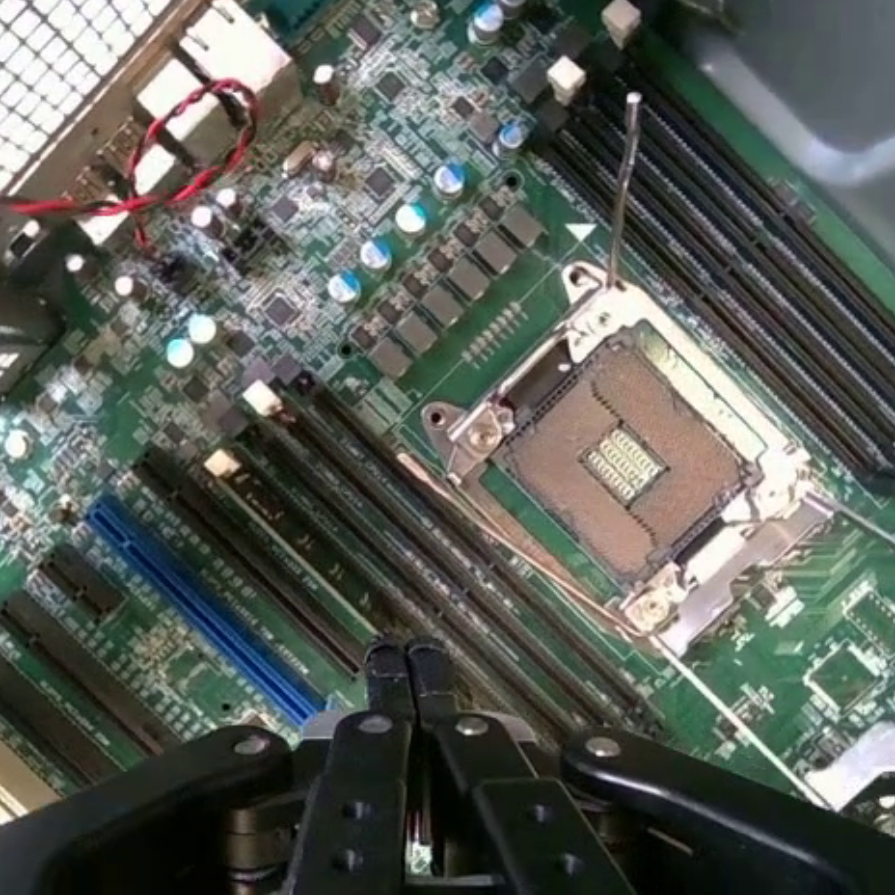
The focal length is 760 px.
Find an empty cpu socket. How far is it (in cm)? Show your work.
Location: (629, 461)
Endpoints: (554, 390), (697, 533)
Apparent size = sqrt((697 - 554)^2 + (533 - 390)^2) = 202 px
Physical size: about 5.8 cm
Depth = focal length * physical size / apparent size = 760 * 5.8 / 202 = 21.8 cm
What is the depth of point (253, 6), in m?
0.20
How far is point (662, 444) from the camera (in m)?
0.22
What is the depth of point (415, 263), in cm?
21.7
